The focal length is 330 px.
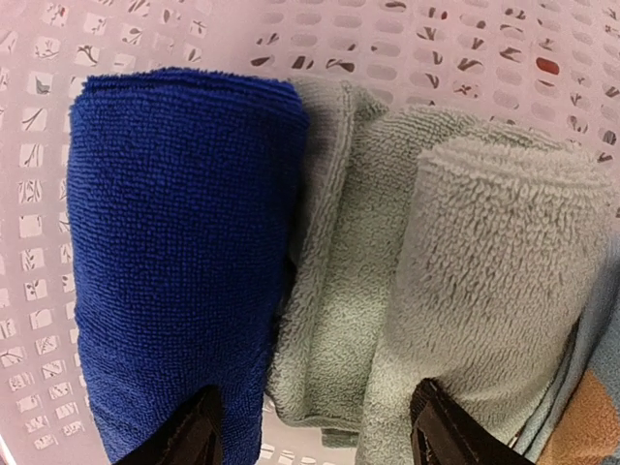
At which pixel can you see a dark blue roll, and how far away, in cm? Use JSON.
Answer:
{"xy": [175, 262], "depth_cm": 7.3}

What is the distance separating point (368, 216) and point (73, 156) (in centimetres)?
8.4

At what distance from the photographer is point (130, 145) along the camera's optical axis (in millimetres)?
64

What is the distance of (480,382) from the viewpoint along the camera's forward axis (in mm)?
81

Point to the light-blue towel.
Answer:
[593, 339]

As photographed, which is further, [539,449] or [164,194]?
[539,449]

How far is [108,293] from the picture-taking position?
0.07 meters

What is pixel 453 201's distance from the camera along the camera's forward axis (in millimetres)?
75

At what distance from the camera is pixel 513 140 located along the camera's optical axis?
8.6cm

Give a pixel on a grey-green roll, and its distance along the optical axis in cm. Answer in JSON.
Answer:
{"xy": [493, 281], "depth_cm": 7.5}

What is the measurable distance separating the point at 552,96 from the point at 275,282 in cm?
12.4

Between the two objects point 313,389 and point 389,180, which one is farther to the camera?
point 313,389

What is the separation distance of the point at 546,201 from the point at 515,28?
81mm

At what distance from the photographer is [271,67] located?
124 mm

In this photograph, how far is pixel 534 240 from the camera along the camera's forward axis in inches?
2.71

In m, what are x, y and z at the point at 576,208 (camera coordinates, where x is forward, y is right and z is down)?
(0.064, 0.067, -0.005)

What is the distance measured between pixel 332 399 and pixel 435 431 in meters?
0.05

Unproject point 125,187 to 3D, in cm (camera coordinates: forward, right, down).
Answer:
(6.5, -4.2, -1.0)

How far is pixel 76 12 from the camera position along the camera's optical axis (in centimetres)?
14.5
